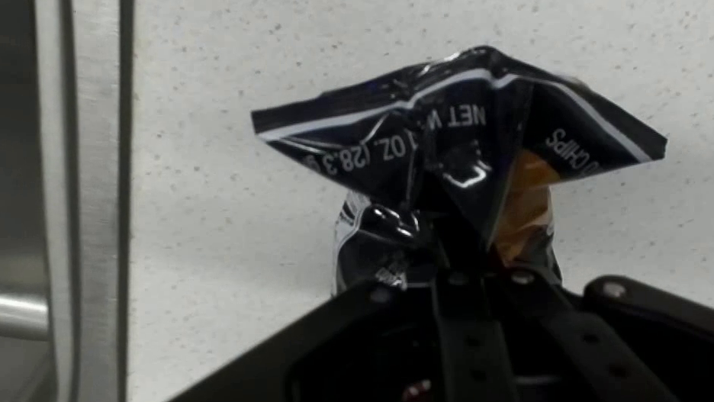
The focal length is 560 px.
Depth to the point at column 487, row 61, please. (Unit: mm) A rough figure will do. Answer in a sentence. Relative to the camera, the point at column 487, row 61 sits at a depth of 135 mm.
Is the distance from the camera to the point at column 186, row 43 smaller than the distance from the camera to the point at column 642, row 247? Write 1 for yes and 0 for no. 1
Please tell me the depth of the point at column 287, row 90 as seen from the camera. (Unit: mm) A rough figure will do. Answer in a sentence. Relative to the camera, the point at column 287, row 90 sits at a depth of 306 mm.
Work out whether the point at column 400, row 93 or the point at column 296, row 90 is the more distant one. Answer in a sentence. In terms of distance to the camera, between the point at column 400, row 93 and the point at column 296, row 90 the larger belongs to the point at column 296, row 90.
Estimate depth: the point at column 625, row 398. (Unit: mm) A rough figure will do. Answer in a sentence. Along the camera's viewing axis, the point at column 625, row 398 is 81 mm out.
